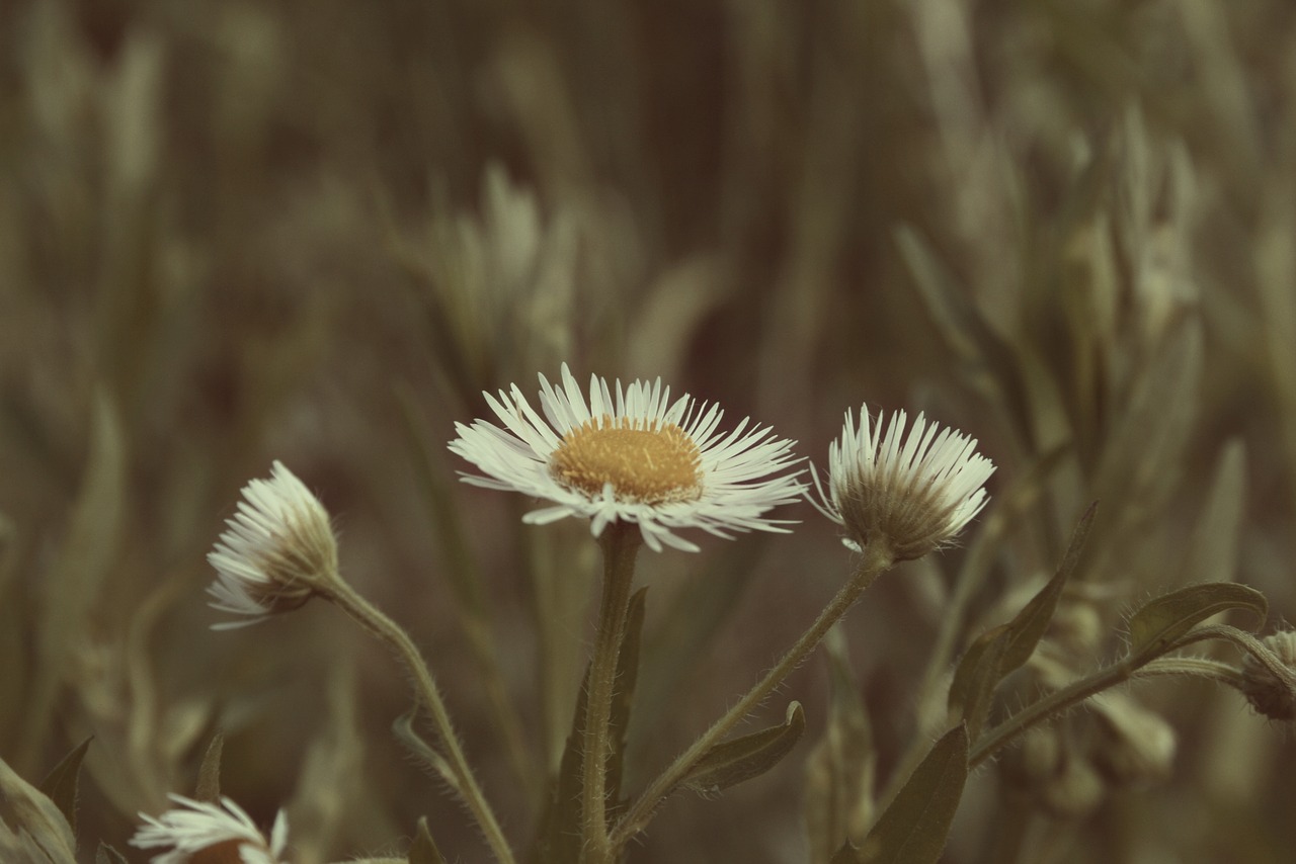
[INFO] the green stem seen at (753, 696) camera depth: 108mm.
